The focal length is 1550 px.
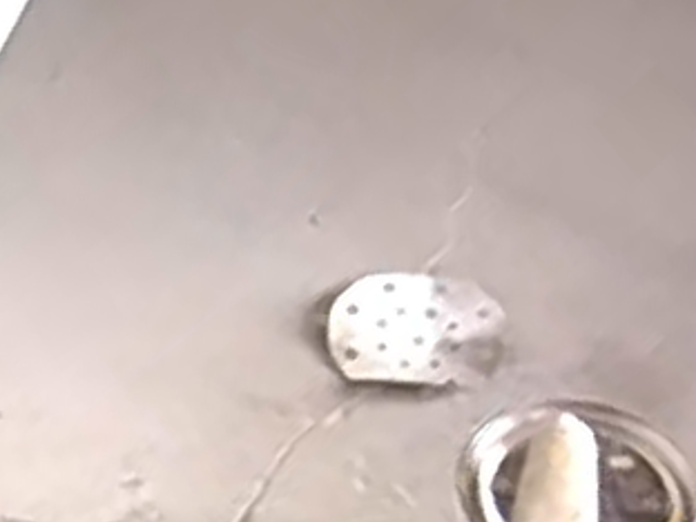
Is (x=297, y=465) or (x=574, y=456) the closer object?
(x=574, y=456)

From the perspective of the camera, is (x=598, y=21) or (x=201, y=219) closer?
(x=201, y=219)

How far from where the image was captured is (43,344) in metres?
1.22

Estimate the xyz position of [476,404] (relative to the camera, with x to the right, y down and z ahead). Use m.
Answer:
(0.097, 0.108, 1.182)

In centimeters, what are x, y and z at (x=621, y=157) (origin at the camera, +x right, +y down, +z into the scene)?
(27.5, -10.5, 155.9)

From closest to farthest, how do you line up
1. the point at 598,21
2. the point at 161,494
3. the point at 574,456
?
the point at 574,456, the point at 161,494, the point at 598,21

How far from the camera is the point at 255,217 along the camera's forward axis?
1.35 meters

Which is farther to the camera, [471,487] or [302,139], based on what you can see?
[302,139]

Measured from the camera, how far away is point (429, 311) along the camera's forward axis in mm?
1247

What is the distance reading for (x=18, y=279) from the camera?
126.3 cm

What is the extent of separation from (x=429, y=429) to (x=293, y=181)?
0.32 metres

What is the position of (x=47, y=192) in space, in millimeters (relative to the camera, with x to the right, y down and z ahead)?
(-256, -58, 1327)

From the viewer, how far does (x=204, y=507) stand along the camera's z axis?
109.6 centimetres

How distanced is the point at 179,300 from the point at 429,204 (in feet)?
0.82

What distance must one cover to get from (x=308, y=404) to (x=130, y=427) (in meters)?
0.13

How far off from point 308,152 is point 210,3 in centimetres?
18.7

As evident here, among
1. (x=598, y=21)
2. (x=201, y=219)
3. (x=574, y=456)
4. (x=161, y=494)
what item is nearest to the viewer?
(x=574, y=456)

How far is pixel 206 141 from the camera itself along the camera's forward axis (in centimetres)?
140.8

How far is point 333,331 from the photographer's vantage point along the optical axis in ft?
4.05

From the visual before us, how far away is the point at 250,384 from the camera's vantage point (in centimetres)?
118.6

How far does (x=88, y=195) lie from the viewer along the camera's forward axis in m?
1.34

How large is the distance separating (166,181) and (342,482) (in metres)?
0.36

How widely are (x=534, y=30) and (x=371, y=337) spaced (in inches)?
20.10
